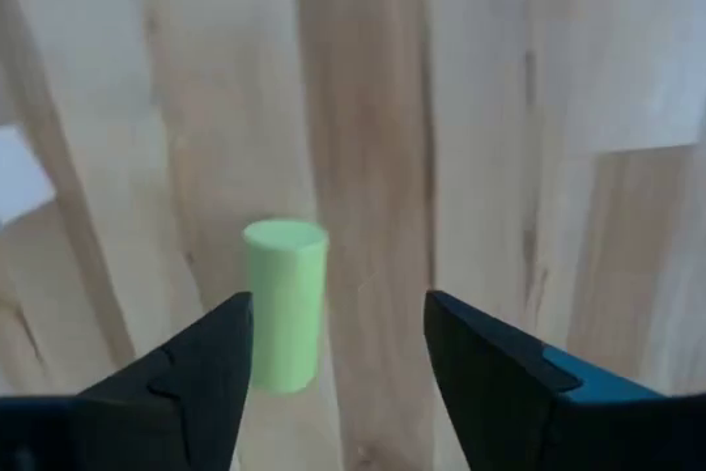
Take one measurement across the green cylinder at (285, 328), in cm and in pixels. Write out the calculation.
Physical span ≈ 6.6 cm
Opposite edges: (285, 220), (285, 391)
Span in pixels = 391 - 220 = 171 px
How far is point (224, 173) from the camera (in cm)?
15.4
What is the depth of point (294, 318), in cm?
15.3
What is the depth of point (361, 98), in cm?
14.2
